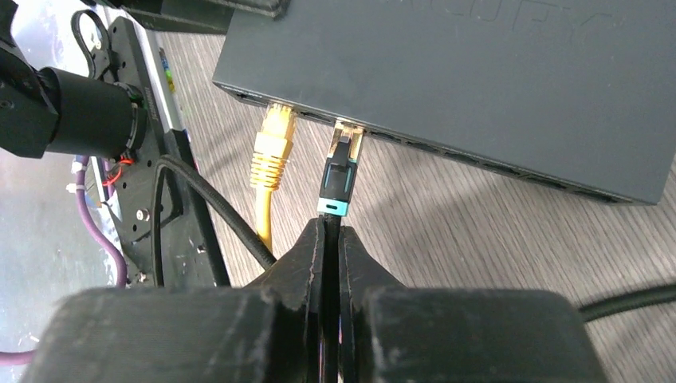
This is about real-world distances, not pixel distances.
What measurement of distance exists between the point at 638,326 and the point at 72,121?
1.104ft

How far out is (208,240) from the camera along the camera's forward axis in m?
0.251

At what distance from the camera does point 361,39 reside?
12.0cm

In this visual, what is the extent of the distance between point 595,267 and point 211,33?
0.654ft

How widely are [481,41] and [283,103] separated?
0.071 m

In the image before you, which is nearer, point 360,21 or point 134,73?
point 360,21

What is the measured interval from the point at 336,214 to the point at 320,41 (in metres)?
0.061

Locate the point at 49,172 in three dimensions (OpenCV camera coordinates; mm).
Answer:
(-321, -22, 376)

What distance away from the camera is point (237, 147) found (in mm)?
240

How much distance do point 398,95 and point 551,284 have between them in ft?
0.346

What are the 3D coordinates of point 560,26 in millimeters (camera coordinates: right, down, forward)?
(71, -54, 110)

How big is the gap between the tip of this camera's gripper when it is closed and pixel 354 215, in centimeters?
4.7

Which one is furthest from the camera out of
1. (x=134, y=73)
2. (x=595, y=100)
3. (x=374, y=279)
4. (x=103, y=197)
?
(x=103, y=197)

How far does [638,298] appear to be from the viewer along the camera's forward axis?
13.1cm

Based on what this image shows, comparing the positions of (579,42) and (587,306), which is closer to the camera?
(579,42)

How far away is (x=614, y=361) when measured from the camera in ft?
0.446

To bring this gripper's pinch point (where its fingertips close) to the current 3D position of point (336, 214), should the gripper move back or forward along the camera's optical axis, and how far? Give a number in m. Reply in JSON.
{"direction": "back", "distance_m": 0.031}

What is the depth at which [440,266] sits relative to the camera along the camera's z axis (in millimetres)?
170

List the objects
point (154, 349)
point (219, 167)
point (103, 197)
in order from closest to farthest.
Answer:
point (154, 349) < point (219, 167) < point (103, 197)

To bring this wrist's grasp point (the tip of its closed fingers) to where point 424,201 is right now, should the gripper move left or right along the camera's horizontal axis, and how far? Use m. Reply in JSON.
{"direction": "right", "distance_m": 0.046}

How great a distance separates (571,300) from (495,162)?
77 millimetres

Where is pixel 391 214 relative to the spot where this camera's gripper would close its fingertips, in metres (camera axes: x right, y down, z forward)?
(0.030, -0.005, 0.034)

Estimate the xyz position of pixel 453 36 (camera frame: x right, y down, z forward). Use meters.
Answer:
(0.038, -0.053, 0.116)

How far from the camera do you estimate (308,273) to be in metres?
0.090

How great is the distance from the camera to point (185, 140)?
27.3 centimetres

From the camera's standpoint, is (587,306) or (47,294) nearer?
(587,306)

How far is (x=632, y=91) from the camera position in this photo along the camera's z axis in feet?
0.348
